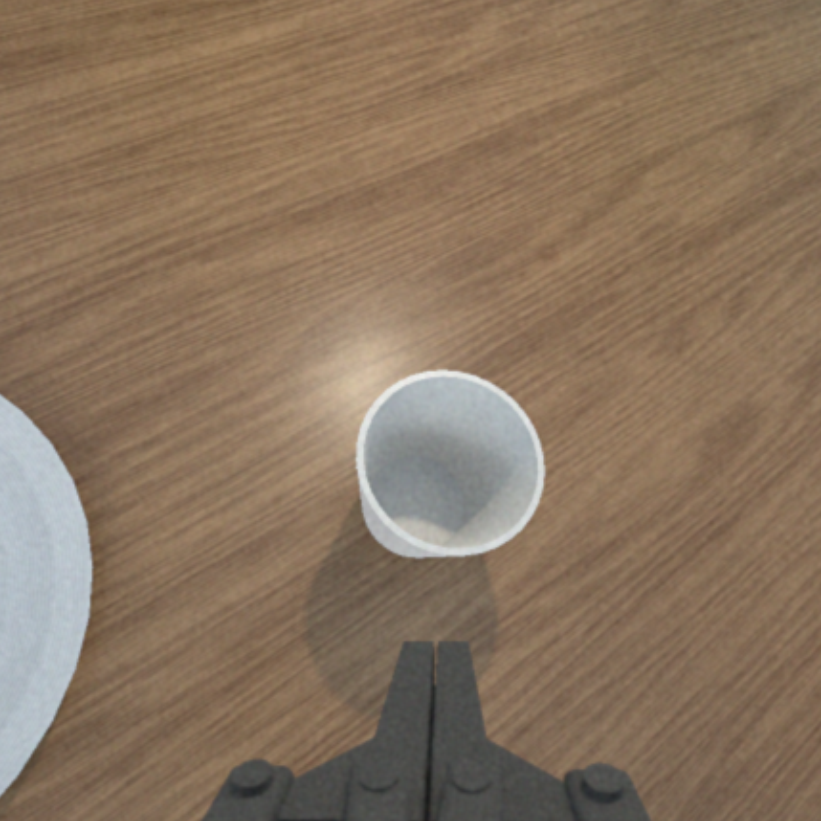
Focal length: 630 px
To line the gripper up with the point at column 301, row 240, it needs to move 95 mm to the left.
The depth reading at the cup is 360 mm.
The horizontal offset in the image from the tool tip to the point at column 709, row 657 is 149 mm to the right.
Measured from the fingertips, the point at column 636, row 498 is 305 mm away.
